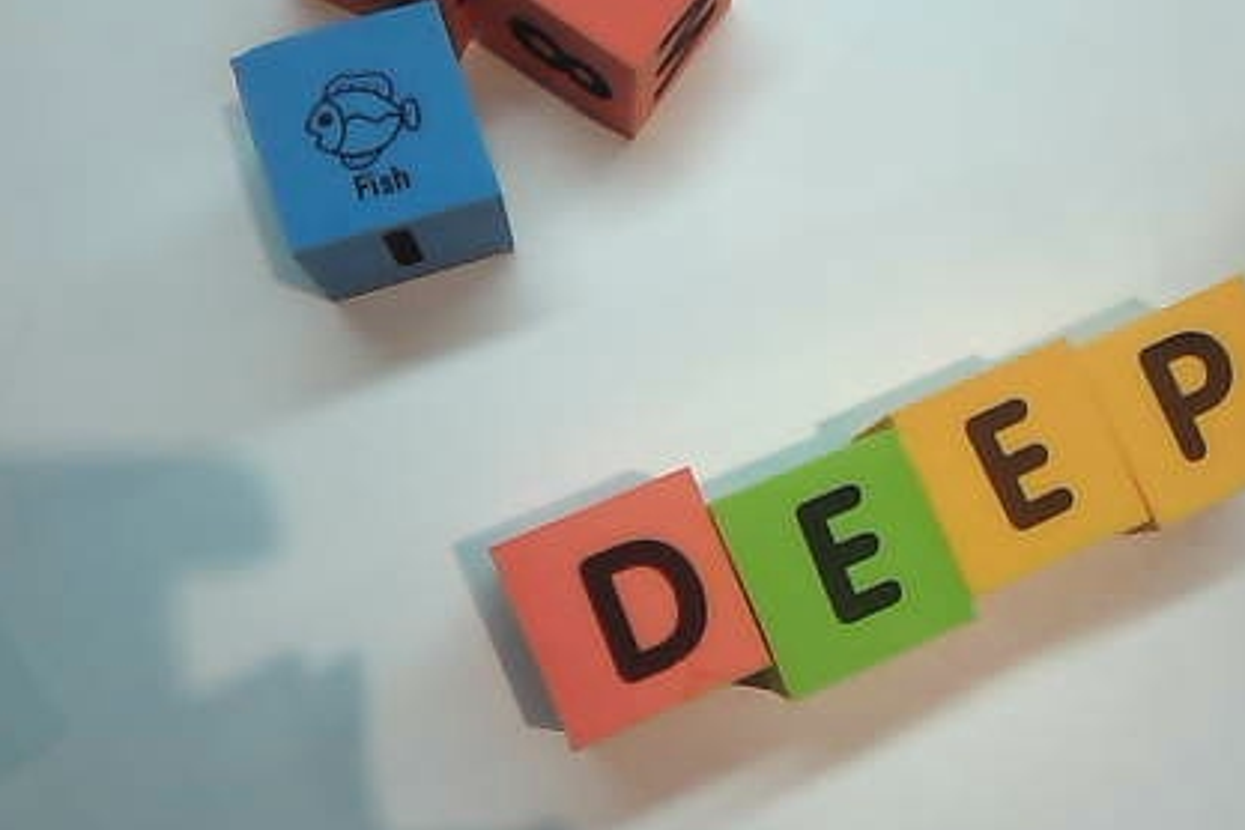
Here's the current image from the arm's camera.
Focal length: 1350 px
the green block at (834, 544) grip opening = 1.9 in
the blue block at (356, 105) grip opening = 1.9 in
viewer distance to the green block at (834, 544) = 12.7 in
